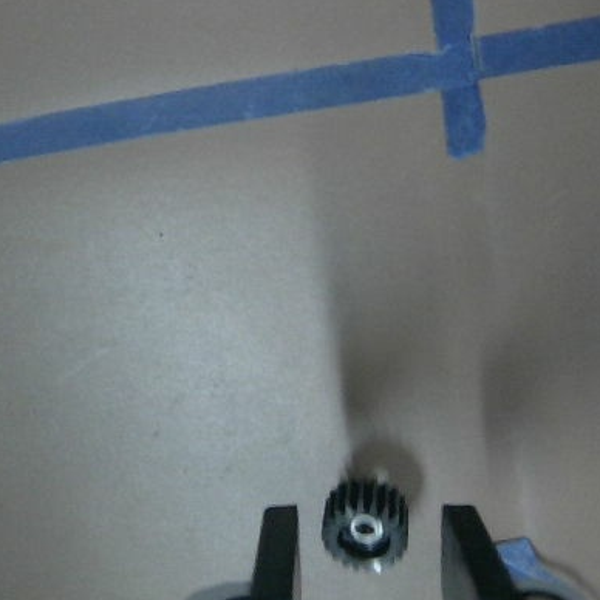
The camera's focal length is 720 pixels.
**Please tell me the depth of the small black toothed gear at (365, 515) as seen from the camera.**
Looking through the camera, the small black toothed gear at (365, 515) is about 0.182 metres away.

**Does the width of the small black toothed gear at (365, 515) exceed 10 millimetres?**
yes

